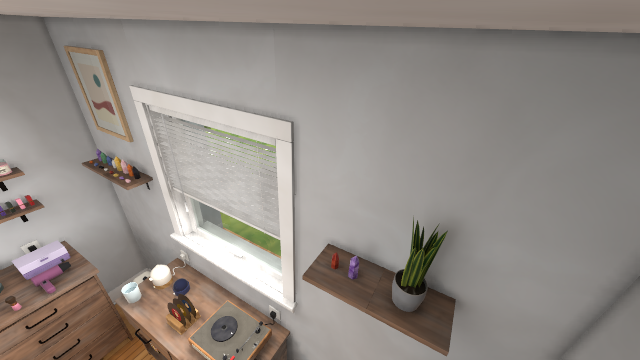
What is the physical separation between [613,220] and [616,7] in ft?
2.085

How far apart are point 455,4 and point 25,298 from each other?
247.1 centimetres

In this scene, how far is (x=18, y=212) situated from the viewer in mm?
1638

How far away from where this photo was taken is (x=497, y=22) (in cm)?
36.8

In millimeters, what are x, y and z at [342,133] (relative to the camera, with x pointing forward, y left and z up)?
(837, -74, 152)

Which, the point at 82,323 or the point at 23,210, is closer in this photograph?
the point at 23,210

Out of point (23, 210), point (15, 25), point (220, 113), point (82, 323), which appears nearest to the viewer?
point (220, 113)

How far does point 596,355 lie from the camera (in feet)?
2.108

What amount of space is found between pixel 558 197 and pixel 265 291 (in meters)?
1.365

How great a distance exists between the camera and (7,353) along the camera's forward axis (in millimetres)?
1468

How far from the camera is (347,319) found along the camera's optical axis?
49.01 inches

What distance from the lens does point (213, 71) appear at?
101.8 cm

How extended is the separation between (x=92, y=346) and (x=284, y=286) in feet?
5.530

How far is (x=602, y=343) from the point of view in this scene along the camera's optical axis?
0.636 metres

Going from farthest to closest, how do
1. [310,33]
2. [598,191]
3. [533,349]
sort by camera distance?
[533,349]
[310,33]
[598,191]

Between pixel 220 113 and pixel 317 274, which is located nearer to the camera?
pixel 317 274

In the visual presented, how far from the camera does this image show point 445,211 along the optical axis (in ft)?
2.520

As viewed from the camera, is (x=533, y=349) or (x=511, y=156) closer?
(x=511, y=156)

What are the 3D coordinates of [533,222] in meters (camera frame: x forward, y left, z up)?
(0.660, -0.552, -0.110)

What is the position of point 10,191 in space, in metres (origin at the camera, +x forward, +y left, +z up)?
(1.653, 2.003, -0.074)

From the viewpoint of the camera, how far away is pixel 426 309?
839mm

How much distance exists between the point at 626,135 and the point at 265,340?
1703mm

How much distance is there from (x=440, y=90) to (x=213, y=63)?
2.745 feet
